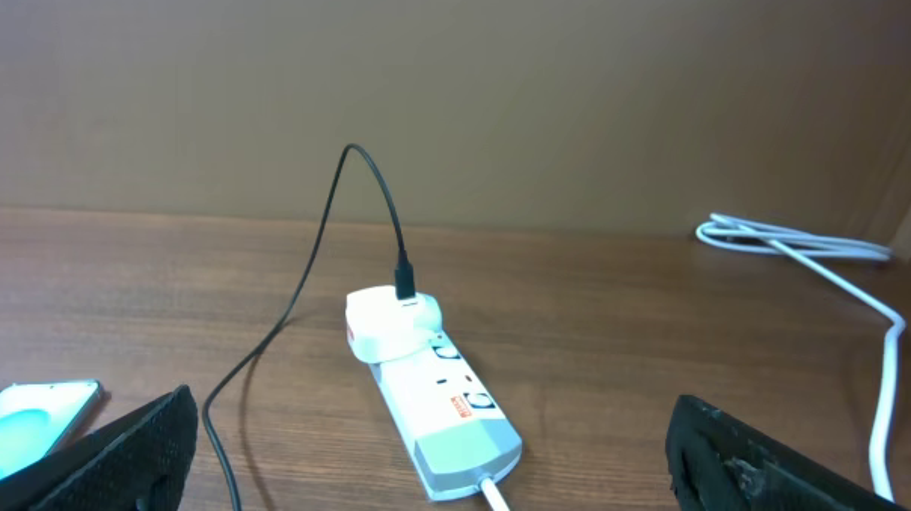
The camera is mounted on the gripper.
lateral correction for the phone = Left: 265 mm
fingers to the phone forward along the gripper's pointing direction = 169 mm
